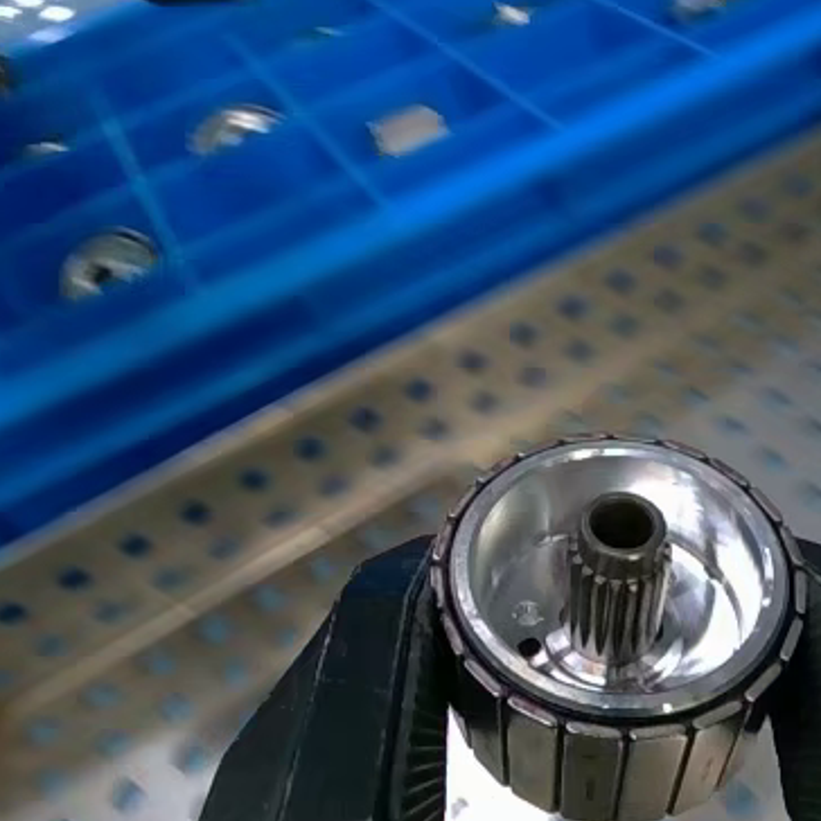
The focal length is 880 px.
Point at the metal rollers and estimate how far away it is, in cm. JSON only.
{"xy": [616, 623], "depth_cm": 8.0}
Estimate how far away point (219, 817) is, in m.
0.06
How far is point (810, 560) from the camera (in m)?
0.08
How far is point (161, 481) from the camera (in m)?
0.20
